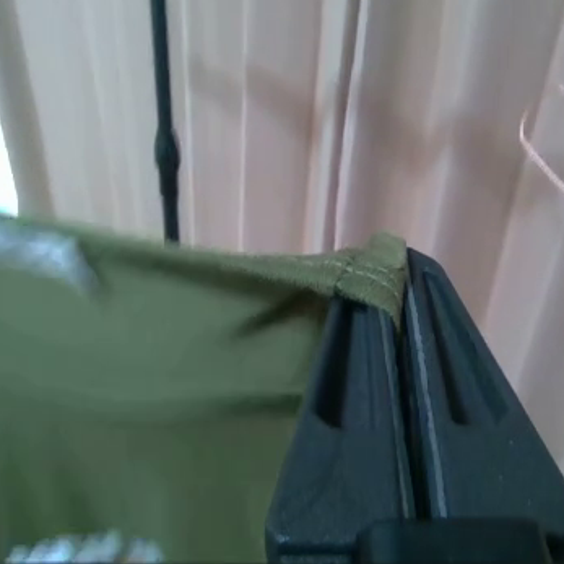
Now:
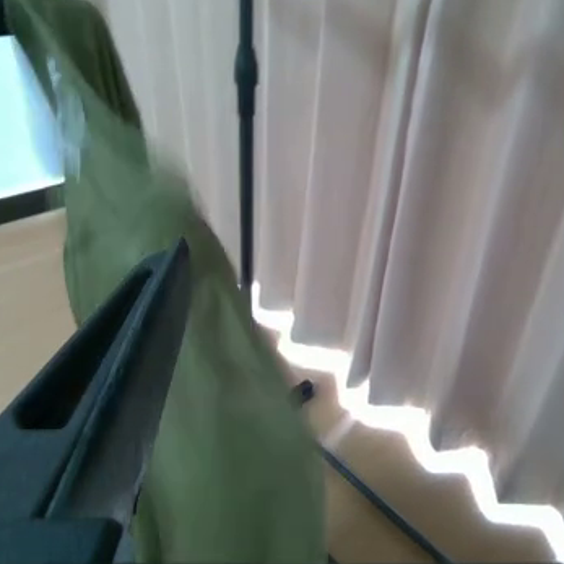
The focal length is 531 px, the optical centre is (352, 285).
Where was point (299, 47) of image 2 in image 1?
[223, 117]
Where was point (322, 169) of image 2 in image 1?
[252, 237]
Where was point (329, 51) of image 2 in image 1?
[252, 121]
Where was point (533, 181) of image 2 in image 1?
[463, 245]
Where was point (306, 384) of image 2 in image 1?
hidden
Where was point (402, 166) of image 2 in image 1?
[333, 232]
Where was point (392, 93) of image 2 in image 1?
[319, 161]
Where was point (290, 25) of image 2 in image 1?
[212, 95]
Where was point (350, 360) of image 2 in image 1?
hidden
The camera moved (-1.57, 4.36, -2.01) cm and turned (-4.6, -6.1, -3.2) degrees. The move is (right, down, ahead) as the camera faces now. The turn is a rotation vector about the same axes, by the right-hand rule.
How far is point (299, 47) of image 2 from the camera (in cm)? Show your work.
In image 1: (223, 117)
Lens distortion: small
Without the rotation = (223, 117) rotated by (4.6, 6.1, 3.2) degrees = (289, 67)
Disparity in y = 67 − 47 = 20 px
Pixels from centre = 67 − 285 = -218 px
Depth = (focal length × move down − pixels from centre × move ahead) ÷ disparity = (531 × 4.36 − (-218) × (-2.01)) ÷ 20 = (2315.16 − 438.18) ÷ 20 = 1876.98 ÷ 20 = 93.8 cm
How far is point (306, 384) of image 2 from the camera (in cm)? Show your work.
In image 1: hidden, so can't triangulate
Depth by eye ≈ 123.1 cm
